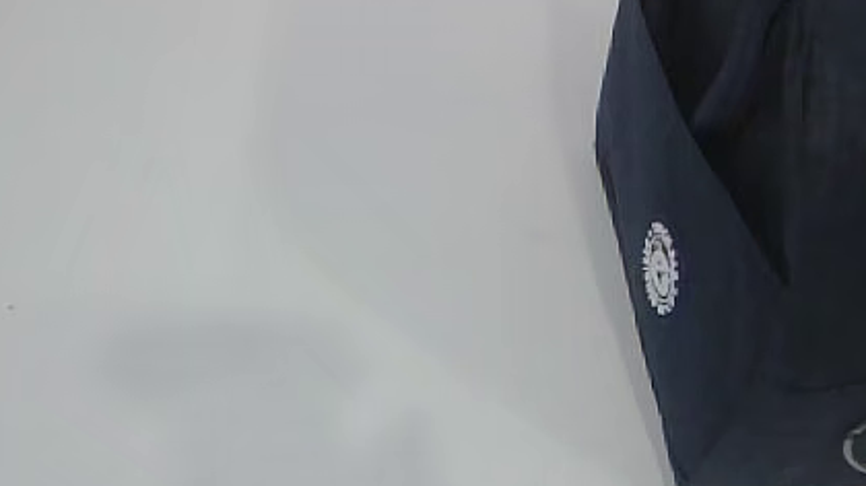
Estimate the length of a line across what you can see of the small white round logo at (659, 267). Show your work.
True span ≈ 3.4 cm
Opposite edges: (650, 225), (669, 314)
Span in pixels = √((669 - 650)² + (314 - 225)²) = 91 px
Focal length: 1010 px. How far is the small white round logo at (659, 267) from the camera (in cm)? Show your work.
Depth = focal length × true span / span in pixels = 1010 × 3.4 / 91 = 37.7 cm
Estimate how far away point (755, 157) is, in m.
0.29
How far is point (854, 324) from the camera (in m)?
0.29
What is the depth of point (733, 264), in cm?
30.5
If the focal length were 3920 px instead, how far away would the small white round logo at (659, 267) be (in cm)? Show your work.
Depth = focal length × true span / span in pixels = 3920 × 3.4 / 91 = 146.5 cm
